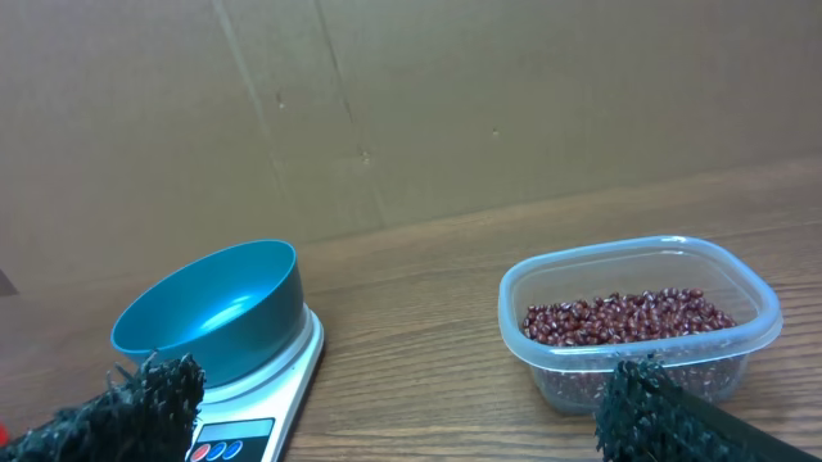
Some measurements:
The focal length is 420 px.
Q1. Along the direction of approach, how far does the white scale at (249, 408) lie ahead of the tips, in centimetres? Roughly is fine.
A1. 18 centimetres

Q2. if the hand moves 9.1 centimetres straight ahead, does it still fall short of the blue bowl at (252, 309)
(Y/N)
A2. Y

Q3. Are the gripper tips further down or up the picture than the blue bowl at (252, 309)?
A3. down

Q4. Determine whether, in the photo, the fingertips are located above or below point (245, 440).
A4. above

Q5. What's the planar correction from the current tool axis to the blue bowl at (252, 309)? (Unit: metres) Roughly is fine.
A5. 0.12 metres to the left, 0.12 metres down

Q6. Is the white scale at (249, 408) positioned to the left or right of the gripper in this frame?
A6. left

